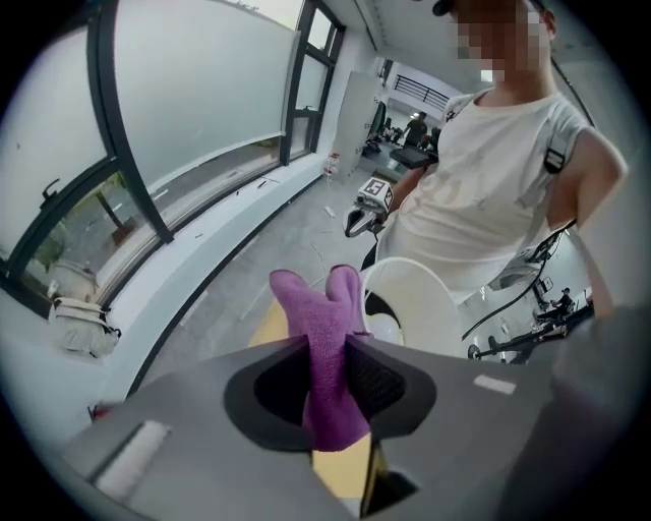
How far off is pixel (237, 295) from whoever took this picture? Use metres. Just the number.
1.14
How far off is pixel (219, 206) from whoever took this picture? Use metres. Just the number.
1.15
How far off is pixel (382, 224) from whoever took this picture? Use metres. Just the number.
0.46
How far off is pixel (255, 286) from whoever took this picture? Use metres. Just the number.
1.22
